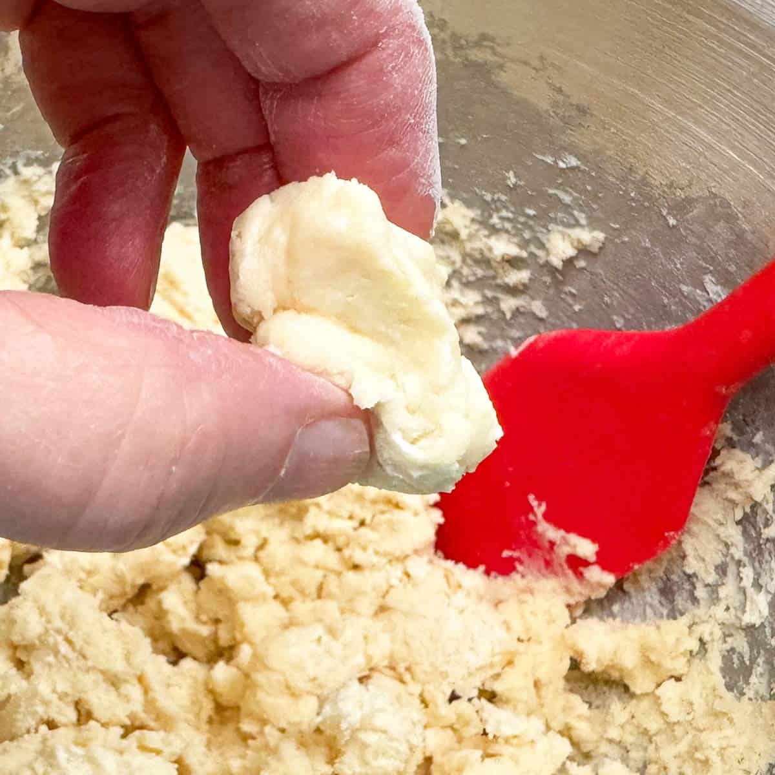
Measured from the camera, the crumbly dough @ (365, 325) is 18.1 centimeters away.
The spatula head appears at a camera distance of 25.6 centimeters.
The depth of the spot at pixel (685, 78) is 24.0 centimeters.
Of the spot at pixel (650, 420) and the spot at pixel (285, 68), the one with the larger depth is the spot at pixel (650, 420).
